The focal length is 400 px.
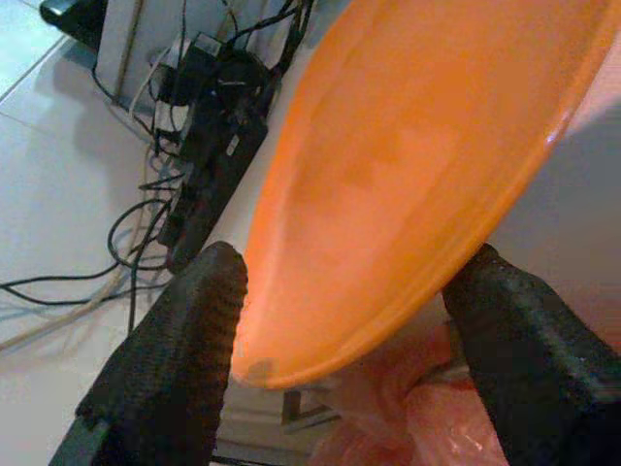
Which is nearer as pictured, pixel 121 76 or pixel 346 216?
pixel 346 216

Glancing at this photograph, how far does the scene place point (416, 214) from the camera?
0.13 metres

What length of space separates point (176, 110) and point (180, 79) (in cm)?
4.5

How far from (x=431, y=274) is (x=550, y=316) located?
0.03 metres

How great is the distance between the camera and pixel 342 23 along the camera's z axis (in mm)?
257

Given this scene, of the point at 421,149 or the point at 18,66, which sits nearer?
the point at 421,149

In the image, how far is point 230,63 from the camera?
470mm

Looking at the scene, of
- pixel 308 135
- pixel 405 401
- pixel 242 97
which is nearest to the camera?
pixel 405 401

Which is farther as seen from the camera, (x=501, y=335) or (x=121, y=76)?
(x=121, y=76)

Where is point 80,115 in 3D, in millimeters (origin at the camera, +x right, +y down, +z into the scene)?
(-408, -214, 696)

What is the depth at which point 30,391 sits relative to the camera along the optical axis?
46.9cm

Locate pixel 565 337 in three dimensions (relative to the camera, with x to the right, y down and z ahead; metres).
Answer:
(0.041, 0.016, 0.063)

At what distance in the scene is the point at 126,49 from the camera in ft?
2.20

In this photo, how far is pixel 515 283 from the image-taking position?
0.07 m

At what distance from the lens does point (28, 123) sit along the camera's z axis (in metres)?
0.64

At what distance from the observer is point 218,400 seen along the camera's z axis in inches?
3.08

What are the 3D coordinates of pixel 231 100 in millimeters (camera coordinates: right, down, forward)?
(-95, -162, 473)

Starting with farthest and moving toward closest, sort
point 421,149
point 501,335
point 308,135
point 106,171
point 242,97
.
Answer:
point 106,171 → point 242,97 → point 308,135 → point 421,149 → point 501,335

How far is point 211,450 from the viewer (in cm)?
7.4

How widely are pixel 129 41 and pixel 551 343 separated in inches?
30.19

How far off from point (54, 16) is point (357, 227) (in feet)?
2.60

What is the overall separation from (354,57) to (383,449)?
9.35 inches

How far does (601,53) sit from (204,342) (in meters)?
0.09
